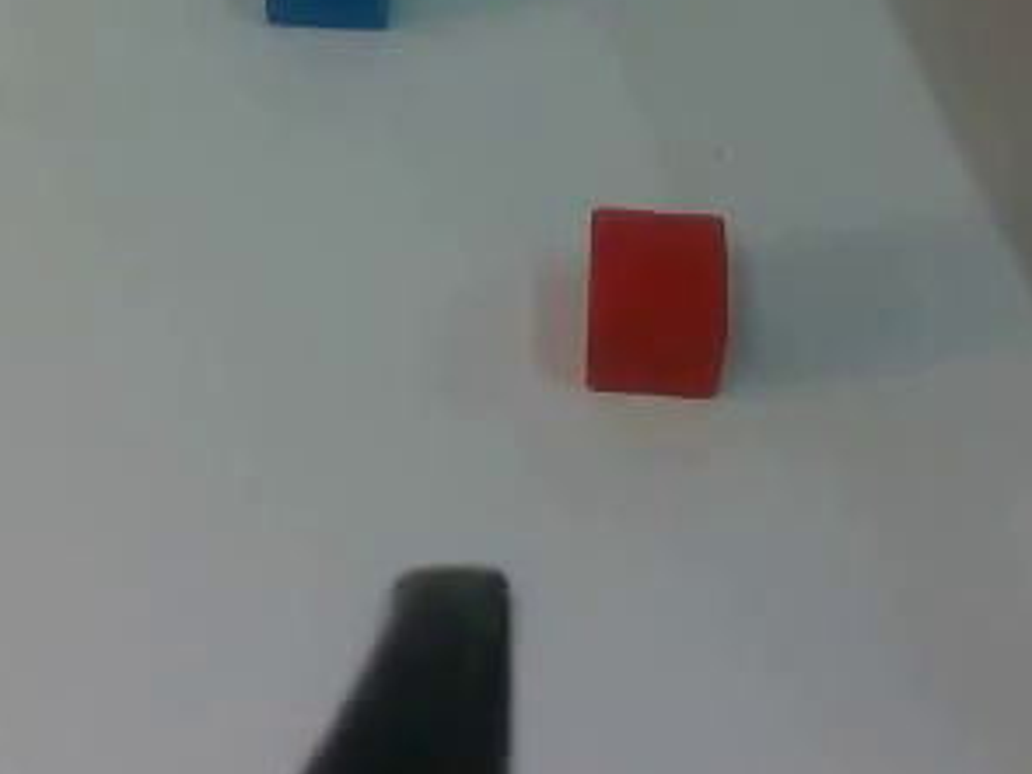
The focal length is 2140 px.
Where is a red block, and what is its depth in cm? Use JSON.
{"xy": [659, 306], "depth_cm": 45.4}
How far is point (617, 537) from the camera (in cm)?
44.2
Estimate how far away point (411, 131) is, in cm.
51.4
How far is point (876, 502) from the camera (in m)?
0.45
